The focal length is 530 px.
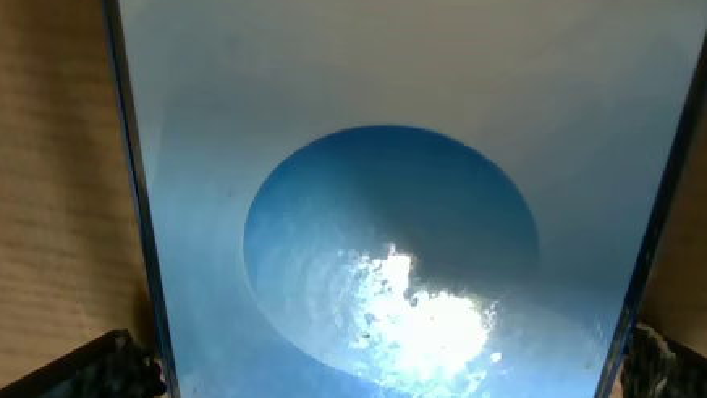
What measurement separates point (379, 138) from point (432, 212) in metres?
0.013

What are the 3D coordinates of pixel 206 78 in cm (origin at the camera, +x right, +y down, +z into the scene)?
(-2.0, -1.6, 7.1)

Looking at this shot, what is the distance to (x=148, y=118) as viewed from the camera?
0.075 meters

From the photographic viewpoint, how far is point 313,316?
8.5cm

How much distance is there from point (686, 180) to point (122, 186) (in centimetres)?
8.6

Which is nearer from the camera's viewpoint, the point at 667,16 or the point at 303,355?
the point at 667,16

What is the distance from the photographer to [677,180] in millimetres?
71

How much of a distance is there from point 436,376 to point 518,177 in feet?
0.123

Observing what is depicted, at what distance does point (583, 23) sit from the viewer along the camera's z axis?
0.207 ft

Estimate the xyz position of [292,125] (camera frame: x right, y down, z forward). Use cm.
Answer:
(-0.8, -1.0, 7.3)

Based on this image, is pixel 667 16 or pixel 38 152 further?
pixel 38 152

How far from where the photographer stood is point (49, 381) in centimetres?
7.8

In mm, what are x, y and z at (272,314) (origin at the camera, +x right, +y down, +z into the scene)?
(-13, 19, 86)

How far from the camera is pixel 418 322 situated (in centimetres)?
8.4

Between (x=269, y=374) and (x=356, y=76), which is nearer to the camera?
(x=356, y=76)

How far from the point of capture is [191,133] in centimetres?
7.5

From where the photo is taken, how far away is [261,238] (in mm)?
81

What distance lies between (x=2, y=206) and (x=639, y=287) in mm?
103

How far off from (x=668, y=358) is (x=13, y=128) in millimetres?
109

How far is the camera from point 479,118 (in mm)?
69

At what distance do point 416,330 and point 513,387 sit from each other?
0.020 metres
